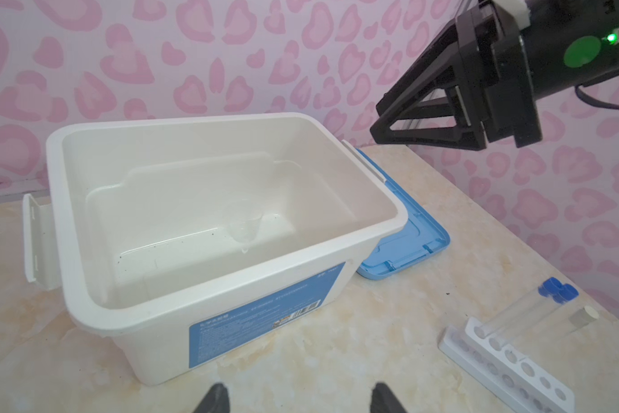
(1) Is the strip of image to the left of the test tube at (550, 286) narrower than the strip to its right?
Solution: no
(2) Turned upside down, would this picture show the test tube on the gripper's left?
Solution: yes
